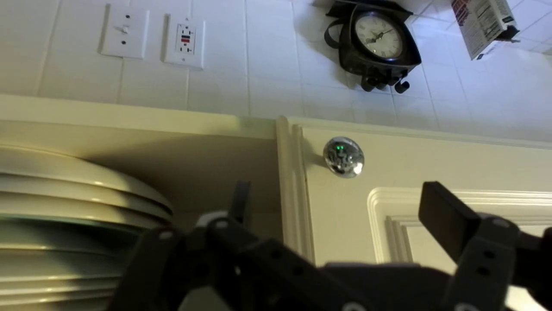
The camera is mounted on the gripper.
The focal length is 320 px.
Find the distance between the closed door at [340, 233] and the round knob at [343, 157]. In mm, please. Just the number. 51
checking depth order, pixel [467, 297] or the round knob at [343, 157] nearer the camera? pixel [467, 297]
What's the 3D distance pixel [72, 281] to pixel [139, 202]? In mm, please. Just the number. 74
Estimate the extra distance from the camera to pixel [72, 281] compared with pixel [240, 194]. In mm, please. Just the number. 101
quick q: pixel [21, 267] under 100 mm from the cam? nope
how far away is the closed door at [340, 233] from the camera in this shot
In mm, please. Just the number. 210
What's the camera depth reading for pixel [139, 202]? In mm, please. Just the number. 273
